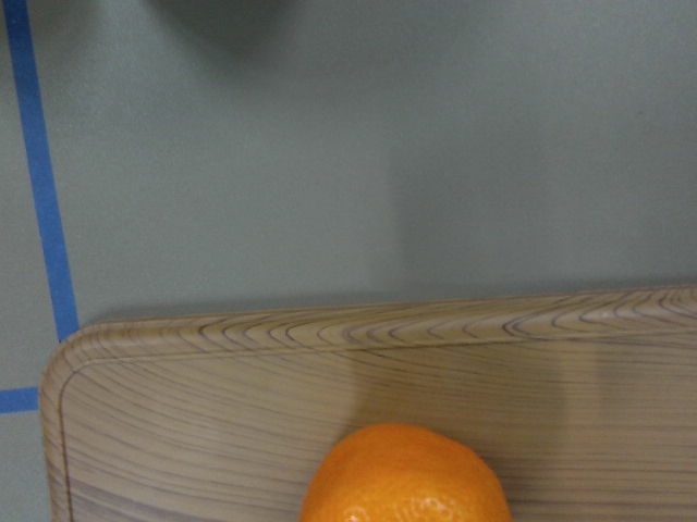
camera to the spot at pixel [137, 69] distance pls
(in centimeters) Digits only.
Answer:
20.2
camera to the spot at pixel [125, 162] distance pls
(in centimeters) Digits only.
Answer:
20.4
camera to the spot at pixel [53, 184] distance pls
(in centimeters) Digits only.
Answer:
20.6
camera to the spot at pixel [536, 49] distance pls
(in centimeters) Digits only.
Answer:
19.2
camera to the spot at pixel [596, 351] distance pls
(in centimeters) Digits only.
Answer:
18.2
camera to the spot at pixel [587, 317] distance pls
(in centimeters) Digits only.
Answer:
18.3
Looking at this photo, what's the depth of the spot at pixel [159, 211] (centimeters)? Digits only.
Answer:
20.4
Distance from the spot at pixel [159, 211] to the spot at pixel [137, 69] (centimeters)? Digits only.
Answer:
5.8
